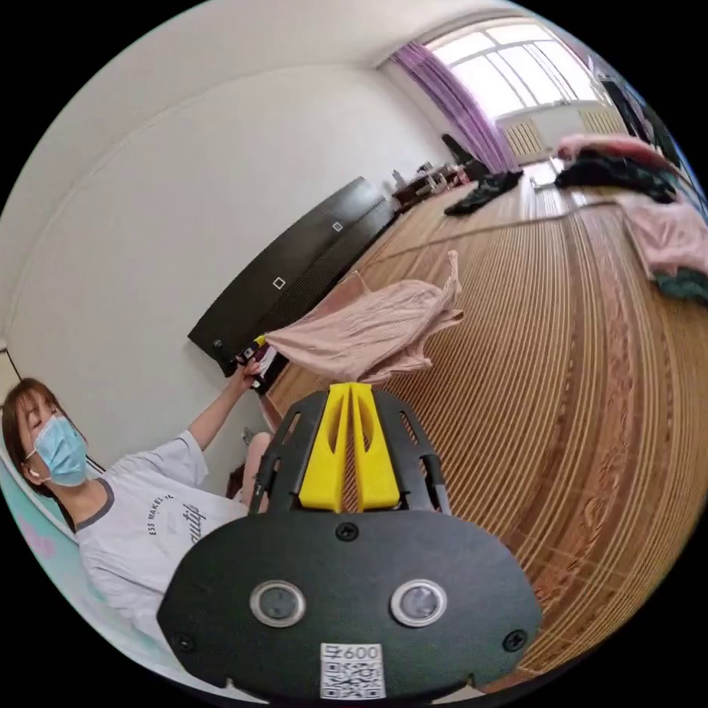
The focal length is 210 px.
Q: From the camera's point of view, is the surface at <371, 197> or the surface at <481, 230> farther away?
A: The surface at <371, 197>
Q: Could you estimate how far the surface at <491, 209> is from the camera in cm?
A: 75 centimeters
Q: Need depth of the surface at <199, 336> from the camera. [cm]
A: 138 centimeters
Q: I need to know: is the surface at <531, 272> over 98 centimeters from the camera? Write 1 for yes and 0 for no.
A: 0
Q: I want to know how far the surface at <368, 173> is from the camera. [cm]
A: 181 centimeters
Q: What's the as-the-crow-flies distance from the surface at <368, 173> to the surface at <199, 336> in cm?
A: 225 centimeters
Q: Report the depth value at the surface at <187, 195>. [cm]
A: 113 centimeters
